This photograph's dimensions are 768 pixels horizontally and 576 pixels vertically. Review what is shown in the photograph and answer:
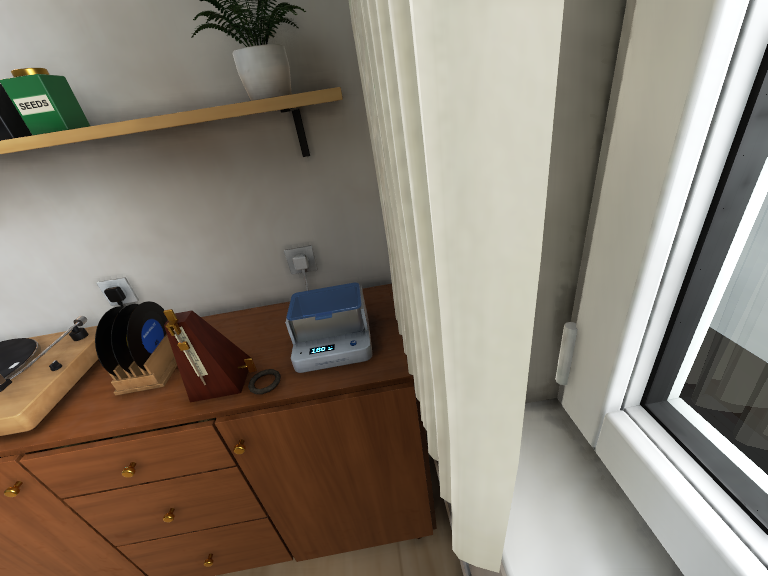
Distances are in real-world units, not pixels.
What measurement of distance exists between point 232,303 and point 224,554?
733 mm

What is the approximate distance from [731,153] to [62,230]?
131.1cm

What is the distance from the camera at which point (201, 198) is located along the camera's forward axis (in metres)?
0.92

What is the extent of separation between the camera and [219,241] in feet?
3.24

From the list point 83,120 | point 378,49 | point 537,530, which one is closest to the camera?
point 378,49

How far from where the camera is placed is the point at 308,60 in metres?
0.80

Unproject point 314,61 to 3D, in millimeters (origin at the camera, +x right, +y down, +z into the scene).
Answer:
(-165, -538, 802)

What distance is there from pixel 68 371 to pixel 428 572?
3.909 feet

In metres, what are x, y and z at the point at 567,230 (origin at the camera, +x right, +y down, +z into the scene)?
(0.184, -0.058, 0.339)

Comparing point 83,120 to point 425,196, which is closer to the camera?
point 425,196

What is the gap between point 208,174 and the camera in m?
0.90

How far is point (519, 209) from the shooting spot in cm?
14.5

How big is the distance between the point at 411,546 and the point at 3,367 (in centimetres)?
128.6

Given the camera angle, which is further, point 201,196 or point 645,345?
point 201,196

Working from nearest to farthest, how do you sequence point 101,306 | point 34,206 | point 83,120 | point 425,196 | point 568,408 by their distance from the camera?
1. point 425,196
2. point 568,408
3. point 83,120
4. point 34,206
5. point 101,306

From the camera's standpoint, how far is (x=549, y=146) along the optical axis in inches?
5.07

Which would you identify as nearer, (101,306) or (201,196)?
(201,196)

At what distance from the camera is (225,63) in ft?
2.58

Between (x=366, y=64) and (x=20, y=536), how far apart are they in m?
1.31

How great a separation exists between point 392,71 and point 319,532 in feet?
3.80

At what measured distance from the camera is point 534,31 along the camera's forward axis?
113mm

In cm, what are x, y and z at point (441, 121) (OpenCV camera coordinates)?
(2.4, -6.8, 13.8)

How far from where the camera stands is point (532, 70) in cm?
11.8
